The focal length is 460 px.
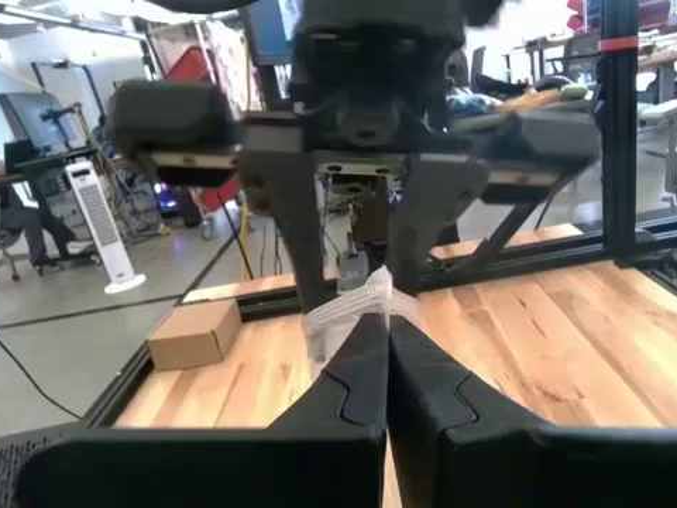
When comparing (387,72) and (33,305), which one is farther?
(33,305)

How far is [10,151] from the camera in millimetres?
3837

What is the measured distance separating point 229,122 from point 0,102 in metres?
5.005

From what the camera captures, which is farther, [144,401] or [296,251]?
[144,401]

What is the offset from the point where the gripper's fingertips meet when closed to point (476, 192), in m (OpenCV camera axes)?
(0.041, -0.043, 0.064)

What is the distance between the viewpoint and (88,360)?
2.393 m

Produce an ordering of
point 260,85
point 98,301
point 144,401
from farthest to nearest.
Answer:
point 98,301, point 260,85, point 144,401

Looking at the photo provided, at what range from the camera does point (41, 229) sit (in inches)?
155.33

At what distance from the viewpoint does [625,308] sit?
0.568 m

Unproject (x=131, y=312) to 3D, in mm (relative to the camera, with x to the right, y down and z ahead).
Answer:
(-1299, 368, 2881)

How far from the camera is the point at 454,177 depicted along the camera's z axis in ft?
0.560

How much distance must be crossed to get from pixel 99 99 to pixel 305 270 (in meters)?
5.021

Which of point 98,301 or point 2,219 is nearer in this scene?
point 98,301

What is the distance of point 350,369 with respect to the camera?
0.074 meters

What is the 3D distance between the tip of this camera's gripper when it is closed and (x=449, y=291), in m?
0.619

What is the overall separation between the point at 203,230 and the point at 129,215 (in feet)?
2.211

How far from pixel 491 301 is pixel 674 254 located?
302 mm

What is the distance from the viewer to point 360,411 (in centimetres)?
6.1

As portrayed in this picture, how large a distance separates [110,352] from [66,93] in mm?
3034

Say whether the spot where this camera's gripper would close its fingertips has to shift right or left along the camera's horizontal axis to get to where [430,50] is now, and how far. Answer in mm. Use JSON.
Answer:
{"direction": "right", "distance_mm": 21}

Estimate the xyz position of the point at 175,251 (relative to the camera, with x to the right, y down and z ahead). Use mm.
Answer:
(-1411, -19, 3978)

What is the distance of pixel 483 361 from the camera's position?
52.8 cm

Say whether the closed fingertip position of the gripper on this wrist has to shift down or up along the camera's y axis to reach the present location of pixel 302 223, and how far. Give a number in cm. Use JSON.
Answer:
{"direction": "up", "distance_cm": 3.1}

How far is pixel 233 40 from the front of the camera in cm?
350.7

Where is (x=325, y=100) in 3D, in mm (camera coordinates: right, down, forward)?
(-5, -58, 175)

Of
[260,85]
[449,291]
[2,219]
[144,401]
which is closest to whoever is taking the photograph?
[144,401]

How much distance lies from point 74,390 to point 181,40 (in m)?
2.635
